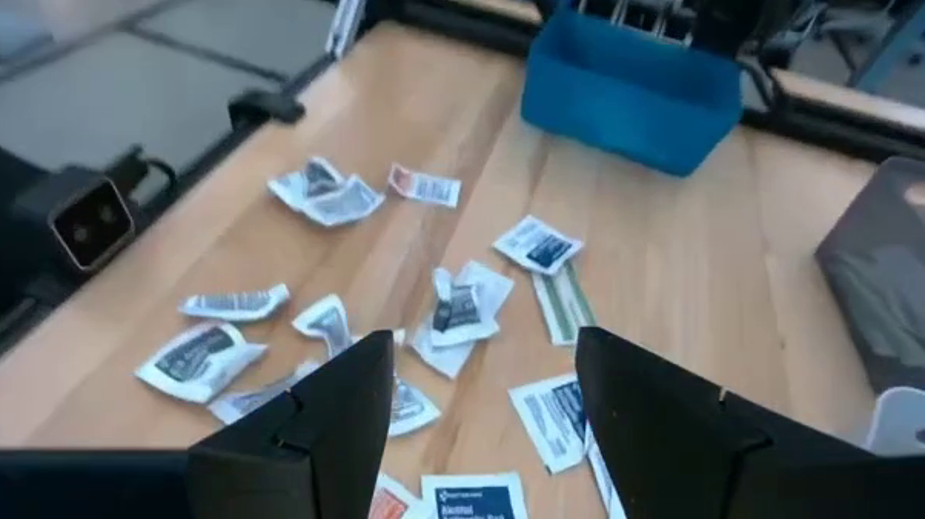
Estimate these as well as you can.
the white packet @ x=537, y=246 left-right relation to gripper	right
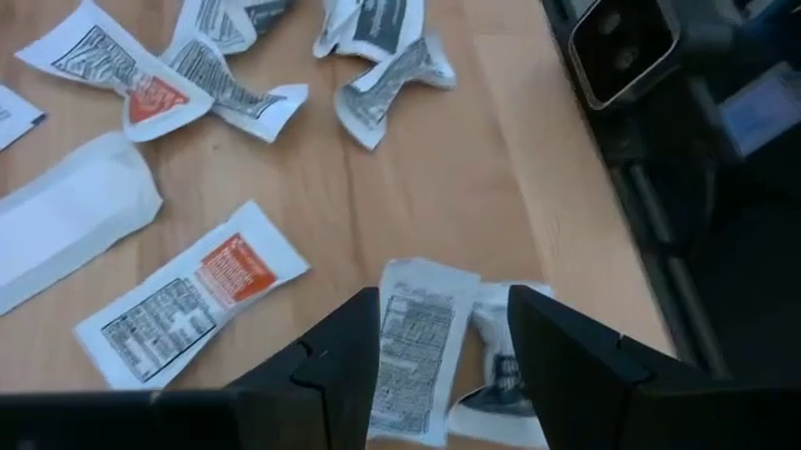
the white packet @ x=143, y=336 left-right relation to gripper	left
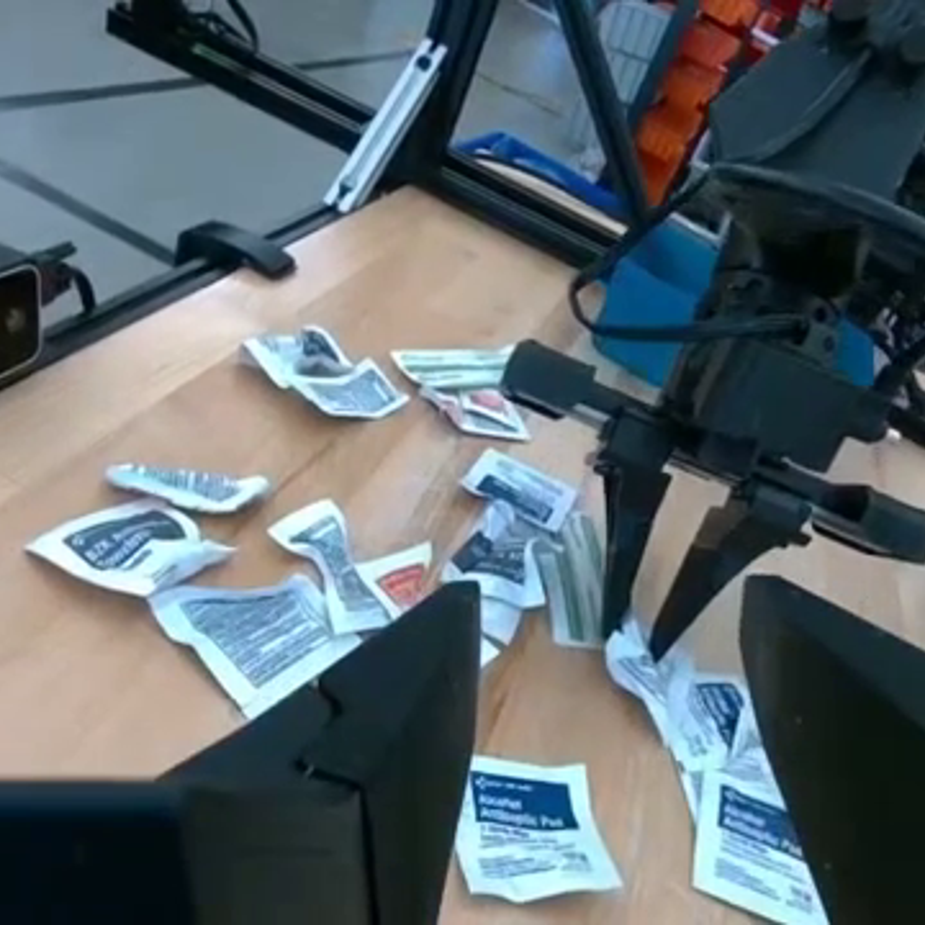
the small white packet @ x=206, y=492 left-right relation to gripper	left
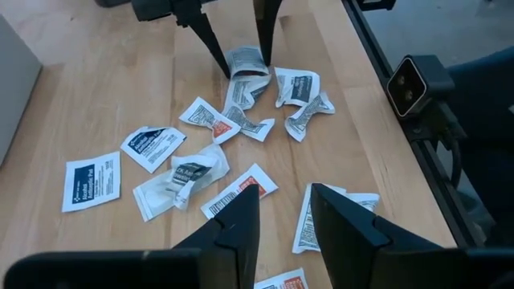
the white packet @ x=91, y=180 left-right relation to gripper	left
